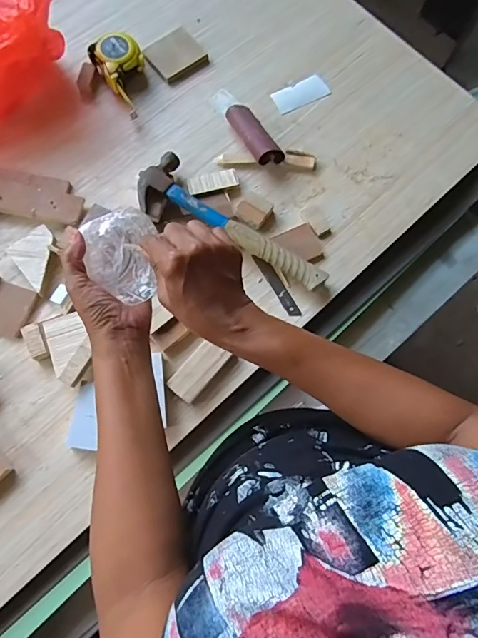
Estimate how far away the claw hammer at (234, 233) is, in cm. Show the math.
Opposite edges: (139, 174), (313, 290)
Physical size parallel to the image plane ≈ 28.1 cm
Apparent size = √((313 − 139)² + (290 − 174)²) = 209 px
Focal length ≈ 440 px
Distance = focal length × physical size / apparent size = 440 × 28.1 / 209 = 59.2 cm
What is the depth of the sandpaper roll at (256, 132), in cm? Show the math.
Opposite edges: (232, 105), (278, 164)
Physical size parallel to the image plane ≈ 10.9 cm
Apparent size = √((278 − 232)² + (164 − 105)²) = 75 px
Distance = focal length × physical size / apparent size = 440 × 10.9 / 75 = 63.9 cm
